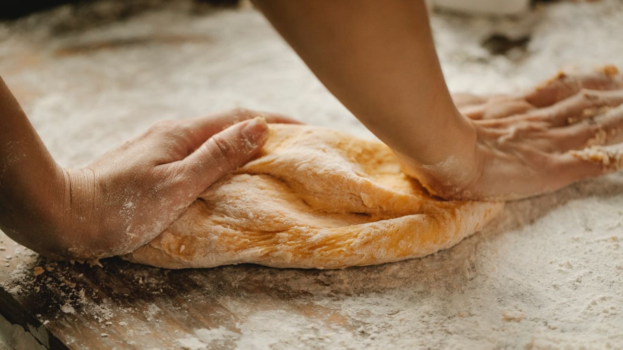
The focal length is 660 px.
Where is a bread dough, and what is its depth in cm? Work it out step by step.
Location: (314, 208)
Opposite edges: (127, 255), (498, 202)
Span in the image = √((498 - 127)² + (255 - 202)²) = 375 px
Physical span ≈ 25.5 cm
Depth = focal length · physical span / span in the image = 660 · 25.5 / 375 = 44.9 cm
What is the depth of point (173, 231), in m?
0.444
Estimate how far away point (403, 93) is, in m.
0.390
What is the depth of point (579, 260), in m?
0.447
